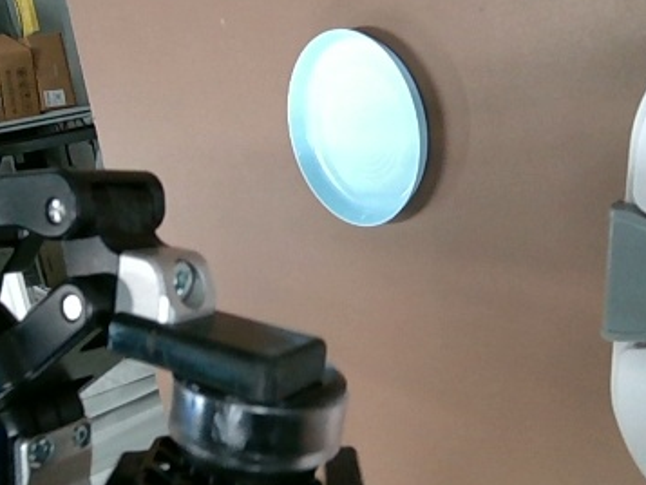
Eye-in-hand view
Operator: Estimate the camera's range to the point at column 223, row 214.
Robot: As far as I can tell, the point at column 223, row 214 is 92.2 cm from the camera.
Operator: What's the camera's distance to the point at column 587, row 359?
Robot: The point at column 587, row 359 lies at roughly 54.1 cm from the camera.
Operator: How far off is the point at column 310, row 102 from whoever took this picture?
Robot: The distance between the lens and the point at column 310, row 102 is 70.1 cm.
